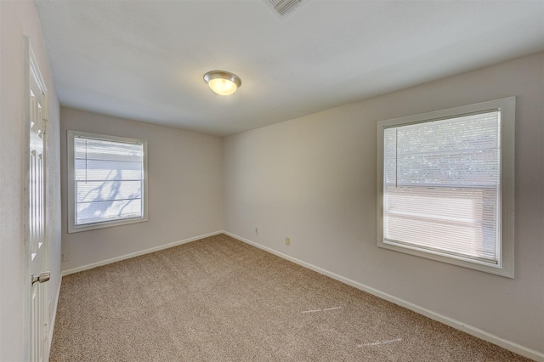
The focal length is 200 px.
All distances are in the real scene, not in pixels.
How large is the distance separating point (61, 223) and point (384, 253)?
13.9ft

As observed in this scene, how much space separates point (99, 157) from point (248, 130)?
8.33 ft

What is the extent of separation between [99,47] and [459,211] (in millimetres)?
3392

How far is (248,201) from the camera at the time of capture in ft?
13.8

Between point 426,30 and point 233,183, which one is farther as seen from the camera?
point 233,183

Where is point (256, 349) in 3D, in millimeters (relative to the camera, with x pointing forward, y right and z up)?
(1686, -133, -1429)

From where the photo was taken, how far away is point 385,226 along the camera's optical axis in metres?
2.34

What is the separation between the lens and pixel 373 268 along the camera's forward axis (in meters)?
2.44

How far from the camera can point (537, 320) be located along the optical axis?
157cm

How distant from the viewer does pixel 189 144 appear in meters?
4.19

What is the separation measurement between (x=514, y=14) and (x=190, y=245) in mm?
4838

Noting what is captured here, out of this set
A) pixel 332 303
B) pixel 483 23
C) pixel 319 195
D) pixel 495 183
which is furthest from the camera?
pixel 319 195

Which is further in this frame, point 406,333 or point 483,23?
point 406,333

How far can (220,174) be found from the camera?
479 centimetres

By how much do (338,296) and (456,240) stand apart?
4.47 ft

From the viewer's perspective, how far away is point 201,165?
4.42m

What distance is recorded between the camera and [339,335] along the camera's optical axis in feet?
6.05

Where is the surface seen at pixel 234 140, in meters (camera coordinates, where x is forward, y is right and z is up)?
(4.50, -0.86, 0.91)

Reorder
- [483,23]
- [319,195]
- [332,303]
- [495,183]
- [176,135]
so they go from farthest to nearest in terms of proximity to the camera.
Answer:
1. [176,135]
2. [319,195]
3. [332,303]
4. [495,183]
5. [483,23]

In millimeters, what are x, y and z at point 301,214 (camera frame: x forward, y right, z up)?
(3246, 478, -548)

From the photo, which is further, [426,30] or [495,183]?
[495,183]

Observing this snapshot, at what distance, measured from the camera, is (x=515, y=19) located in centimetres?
126

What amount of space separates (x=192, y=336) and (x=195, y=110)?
8.88 feet
